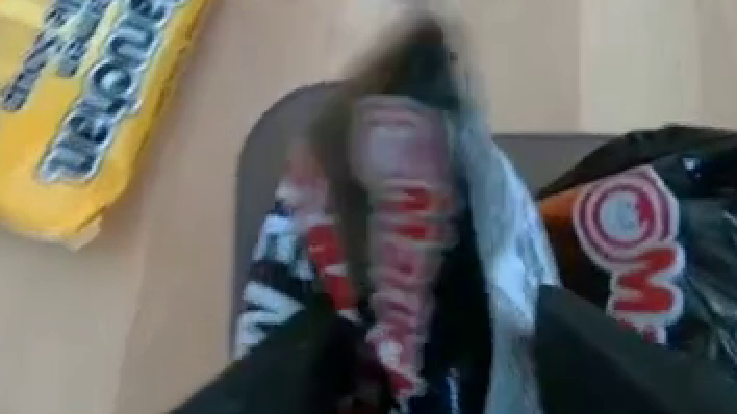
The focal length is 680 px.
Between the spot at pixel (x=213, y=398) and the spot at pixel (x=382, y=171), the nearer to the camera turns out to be the spot at pixel (x=213, y=398).
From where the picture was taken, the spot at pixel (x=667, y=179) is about 12 centimeters away.
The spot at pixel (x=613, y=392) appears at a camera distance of 8 centimeters.
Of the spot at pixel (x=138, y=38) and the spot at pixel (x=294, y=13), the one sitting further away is the spot at pixel (x=294, y=13).
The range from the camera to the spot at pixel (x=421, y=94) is 10 centimeters.
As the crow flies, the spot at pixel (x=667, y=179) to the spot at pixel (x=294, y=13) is 17 centimeters.
